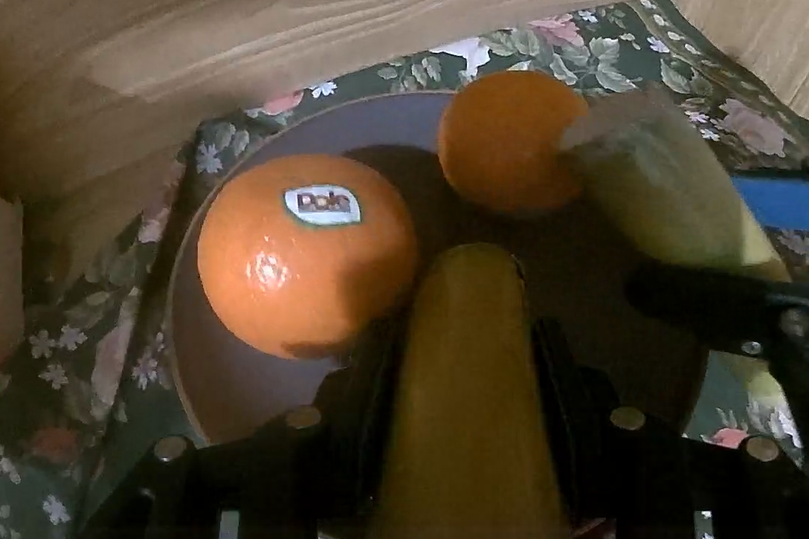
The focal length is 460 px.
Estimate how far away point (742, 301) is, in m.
0.091
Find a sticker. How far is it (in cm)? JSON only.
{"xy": [311, 203], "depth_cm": 11.2}
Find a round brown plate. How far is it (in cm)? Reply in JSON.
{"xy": [576, 260], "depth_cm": 17.3}
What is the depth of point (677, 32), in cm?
32.7
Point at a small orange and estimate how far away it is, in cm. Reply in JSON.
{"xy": [502, 126], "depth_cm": 15.5}
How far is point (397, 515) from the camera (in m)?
0.063
